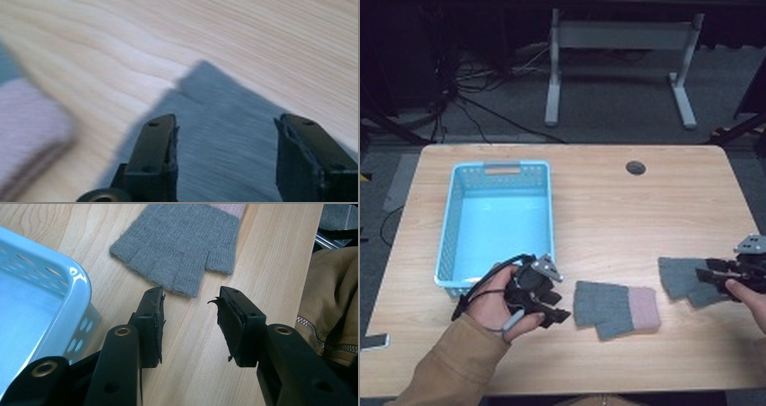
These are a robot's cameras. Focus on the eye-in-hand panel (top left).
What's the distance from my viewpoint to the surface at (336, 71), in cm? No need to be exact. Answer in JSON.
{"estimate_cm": 19}

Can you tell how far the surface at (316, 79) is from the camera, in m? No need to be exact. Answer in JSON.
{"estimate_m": 0.19}

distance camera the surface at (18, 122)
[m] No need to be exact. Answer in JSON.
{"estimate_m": 0.18}

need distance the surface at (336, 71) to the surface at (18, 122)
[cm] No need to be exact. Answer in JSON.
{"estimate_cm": 17}

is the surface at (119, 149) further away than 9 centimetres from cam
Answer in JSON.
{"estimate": true}

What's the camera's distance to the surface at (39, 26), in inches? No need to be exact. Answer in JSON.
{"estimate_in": 9}

